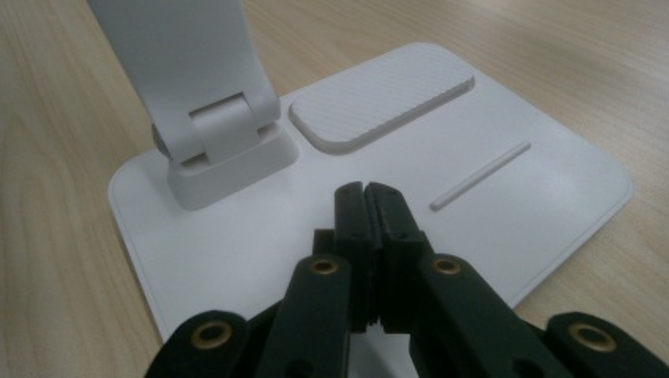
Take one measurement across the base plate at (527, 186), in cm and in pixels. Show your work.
Actual span ~ 18.6 cm
Edge pixels: (118, 219), (625, 171)
Apparent span = sqrt((625 - 118)**2 + (219 - 171)**2) = 509 px
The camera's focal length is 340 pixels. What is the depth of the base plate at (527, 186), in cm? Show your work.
Distance from the camera = focal length * actual span / apparent span = 340 * 18.6 / 509 = 12.4 cm
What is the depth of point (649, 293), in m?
0.116
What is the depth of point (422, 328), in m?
0.067
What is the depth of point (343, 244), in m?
0.073
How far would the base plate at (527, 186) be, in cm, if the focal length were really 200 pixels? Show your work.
Distance from the camera = focal length * actual span / apparent span = 200 * 18.6 / 509 = 7.3 cm
